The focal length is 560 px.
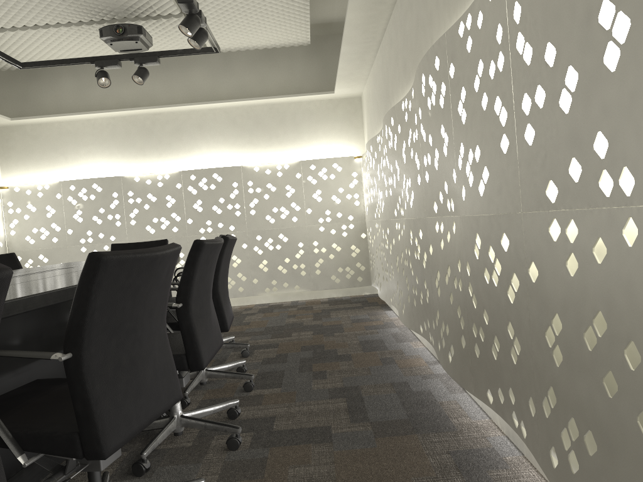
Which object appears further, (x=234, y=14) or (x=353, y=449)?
(x=234, y=14)

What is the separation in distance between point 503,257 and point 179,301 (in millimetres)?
1055

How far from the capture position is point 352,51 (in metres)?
4.12

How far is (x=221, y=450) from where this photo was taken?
78.1 inches

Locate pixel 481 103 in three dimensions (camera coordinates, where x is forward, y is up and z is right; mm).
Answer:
(1638, 404, 470)

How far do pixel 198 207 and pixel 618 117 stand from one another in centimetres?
491

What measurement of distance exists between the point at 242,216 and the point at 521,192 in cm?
435

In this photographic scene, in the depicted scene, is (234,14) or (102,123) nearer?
(234,14)

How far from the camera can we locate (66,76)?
5.62 m

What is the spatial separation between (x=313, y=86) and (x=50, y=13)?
96.7 inches

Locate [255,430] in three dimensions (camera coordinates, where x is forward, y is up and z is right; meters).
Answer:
(2.15, -0.73, -0.25)

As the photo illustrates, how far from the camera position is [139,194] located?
218 inches

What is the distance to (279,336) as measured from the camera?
395cm

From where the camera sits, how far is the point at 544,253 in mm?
1295

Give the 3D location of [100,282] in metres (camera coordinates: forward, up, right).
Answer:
(1.19, -0.09, -0.47)

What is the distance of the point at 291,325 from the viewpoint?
4339mm

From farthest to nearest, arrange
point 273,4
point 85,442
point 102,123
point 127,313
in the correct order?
point 102,123, point 273,4, point 127,313, point 85,442

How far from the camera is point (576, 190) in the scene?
3.73ft

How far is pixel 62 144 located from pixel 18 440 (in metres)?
5.04

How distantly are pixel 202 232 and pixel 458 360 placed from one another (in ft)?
13.1

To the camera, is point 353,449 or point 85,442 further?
point 353,449

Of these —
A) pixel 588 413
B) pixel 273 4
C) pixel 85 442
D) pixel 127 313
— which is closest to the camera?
pixel 588 413

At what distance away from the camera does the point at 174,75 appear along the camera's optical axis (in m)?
5.63
